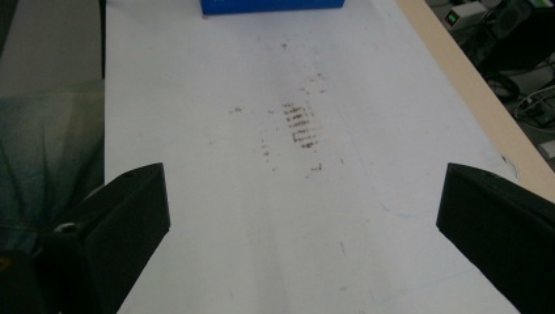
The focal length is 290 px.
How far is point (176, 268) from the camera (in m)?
0.281
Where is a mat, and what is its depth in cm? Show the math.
Location: (196, 131)
Endpoints: (106, 156), (499, 156)
Apparent size = 499 − 106 = 393 px
Real size ≈ 50.9 cm
Distance from the camera = focal length × real size / apparent size = 290 × 50.9 / 393 = 37.6 cm
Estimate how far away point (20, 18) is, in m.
1.277
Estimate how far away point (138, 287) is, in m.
0.269
